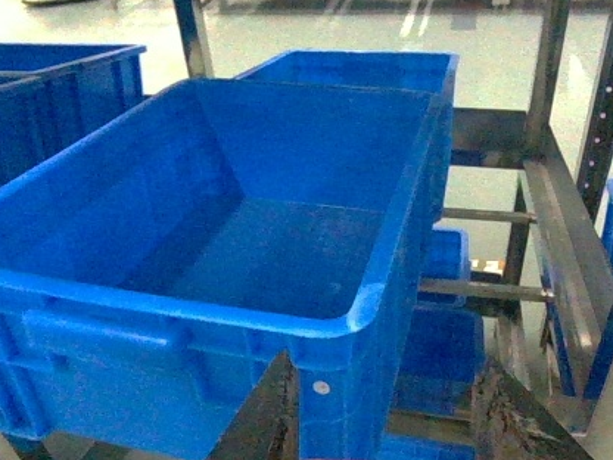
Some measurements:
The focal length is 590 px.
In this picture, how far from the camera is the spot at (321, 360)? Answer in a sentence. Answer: Looking through the camera, the spot at (321, 360) is about 32.7 cm away.
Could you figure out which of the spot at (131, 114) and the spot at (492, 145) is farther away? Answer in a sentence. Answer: Of the spot at (131, 114) and the spot at (492, 145), the one with the larger depth is the spot at (492, 145).
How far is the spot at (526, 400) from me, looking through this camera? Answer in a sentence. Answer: The z-distance from the camera to the spot at (526, 400) is 8.1 cm.
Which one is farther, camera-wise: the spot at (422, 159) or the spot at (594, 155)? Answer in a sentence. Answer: Of the spot at (422, 159) and the spot at (594, 155), the camera is farther from the spot at (594, 155).
